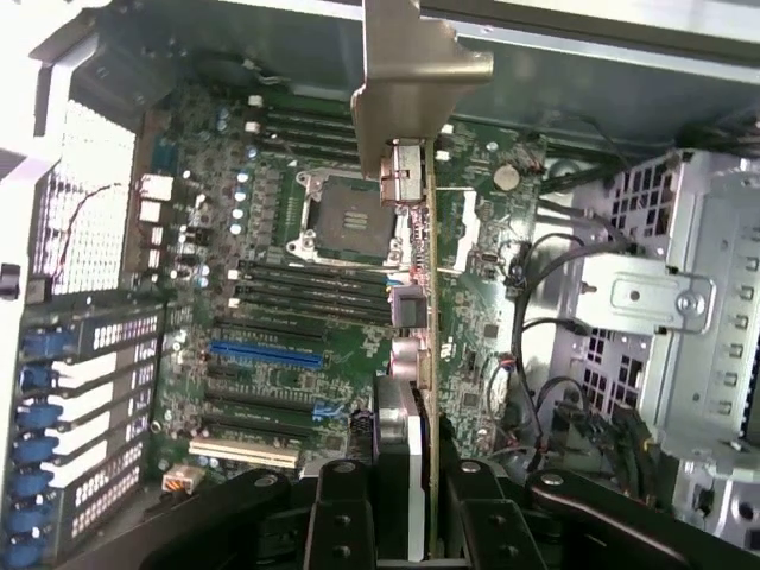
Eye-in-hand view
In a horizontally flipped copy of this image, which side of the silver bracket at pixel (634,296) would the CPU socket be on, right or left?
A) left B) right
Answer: B
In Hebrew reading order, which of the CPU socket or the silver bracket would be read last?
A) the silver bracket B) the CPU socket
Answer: B
